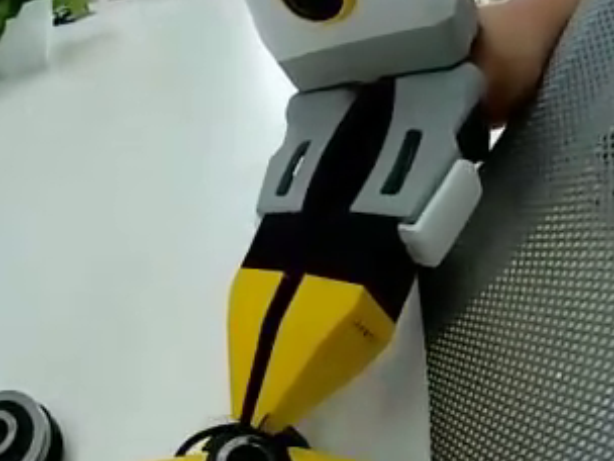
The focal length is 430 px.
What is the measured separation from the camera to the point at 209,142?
1.087ft

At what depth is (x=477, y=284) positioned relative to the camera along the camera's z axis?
20.1 centimetres

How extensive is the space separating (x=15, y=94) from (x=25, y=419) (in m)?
0.568

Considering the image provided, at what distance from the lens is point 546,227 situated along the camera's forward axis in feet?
0.564

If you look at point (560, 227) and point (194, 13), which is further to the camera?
point (194, 13)

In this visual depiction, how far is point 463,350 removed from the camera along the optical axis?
189 millimetres

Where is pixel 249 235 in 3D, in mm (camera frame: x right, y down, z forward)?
(-32, 3, 237)

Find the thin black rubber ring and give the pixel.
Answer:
[211,435]

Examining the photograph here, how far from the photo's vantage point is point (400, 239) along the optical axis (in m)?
0.117

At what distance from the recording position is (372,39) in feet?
0.438

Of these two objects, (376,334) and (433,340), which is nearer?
(376,334)

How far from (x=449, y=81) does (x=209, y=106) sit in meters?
0.308

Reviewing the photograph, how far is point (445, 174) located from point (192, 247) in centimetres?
15.3

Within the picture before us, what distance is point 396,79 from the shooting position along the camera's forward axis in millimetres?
145

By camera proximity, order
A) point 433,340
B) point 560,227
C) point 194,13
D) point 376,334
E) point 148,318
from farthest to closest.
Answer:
point 194,13, point 433,340, point 148,318, point 560,227, point 376,334

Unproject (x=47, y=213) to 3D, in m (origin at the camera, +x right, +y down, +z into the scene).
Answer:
(-0.175, -0.015, 0.254)

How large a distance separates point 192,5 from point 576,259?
1.225 metres

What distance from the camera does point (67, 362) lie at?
0.534 feet
